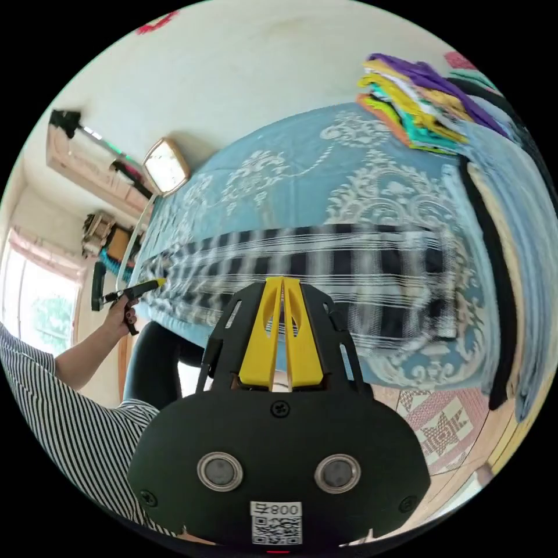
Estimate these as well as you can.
**Question:** How far apart are the framed clock at (165, 165) and the bedspread at (290, 168) in real space, point to point in mm? A rough figure will do.
**Answer:** roughly 1213 millimetres

**Question:** Estimate the true distance between the pants at (325, 272) and the spot at pixel (400, 228). (in mm) A rough figure will do.
**Answer:** roughly 193 millimetres

**Question:** Distance of the bedspread at (290, 168) from camera < 200 millimetres?
**Answer:** no

**Question:** Which one is farther, camera-wise: the pants at (325, 272) or the framed clock at (165, 165)?
**Answer:** the framed clock

